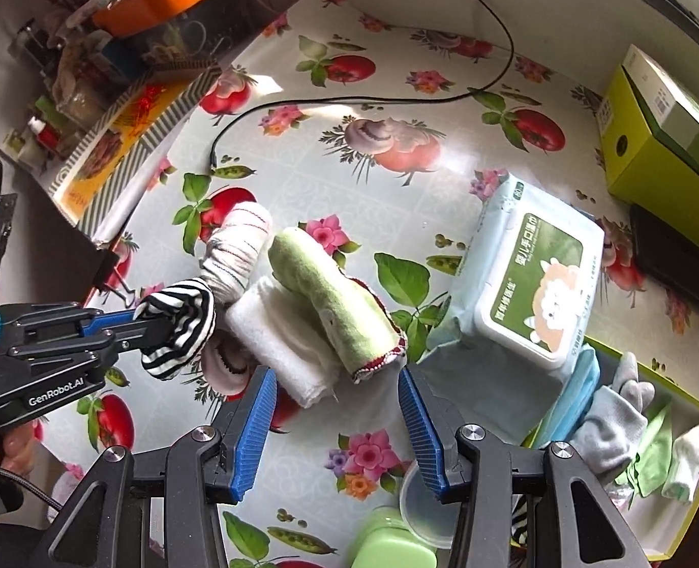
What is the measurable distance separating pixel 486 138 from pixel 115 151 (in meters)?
0.548

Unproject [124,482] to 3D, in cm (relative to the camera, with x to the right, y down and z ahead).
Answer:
(-5.2, 4.6, 4.7)

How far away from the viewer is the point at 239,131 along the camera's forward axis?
32.7 centimetres

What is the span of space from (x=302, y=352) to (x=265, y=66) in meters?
0.367

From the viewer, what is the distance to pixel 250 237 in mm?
237

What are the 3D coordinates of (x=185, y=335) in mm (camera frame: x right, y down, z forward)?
(-104, 33, 177)

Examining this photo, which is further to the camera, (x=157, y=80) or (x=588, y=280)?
(x=157, y=80)

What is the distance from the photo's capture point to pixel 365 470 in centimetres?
20.0

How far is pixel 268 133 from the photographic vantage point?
318 millimetres

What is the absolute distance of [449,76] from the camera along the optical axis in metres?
0.319

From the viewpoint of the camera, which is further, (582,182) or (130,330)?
(582,182)

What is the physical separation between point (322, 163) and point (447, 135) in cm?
13.2

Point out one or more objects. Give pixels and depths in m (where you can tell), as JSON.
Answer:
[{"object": "black phone", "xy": [674, 257]}, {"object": "green towel", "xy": [331, 297], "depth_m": 0.188}, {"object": "grey glove", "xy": [615, 424]}, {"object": "green carton", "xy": [676, 129]}, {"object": "green jar", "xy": [394, 562]}, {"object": "yellow-green box", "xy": [688, 514]}]

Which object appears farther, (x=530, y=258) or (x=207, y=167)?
(x=207, y=167)

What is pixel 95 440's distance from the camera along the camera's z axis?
0.231 meters

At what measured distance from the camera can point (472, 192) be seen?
0.259m

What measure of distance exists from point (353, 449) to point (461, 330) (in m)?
0.119

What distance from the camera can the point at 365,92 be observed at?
12.67 inches
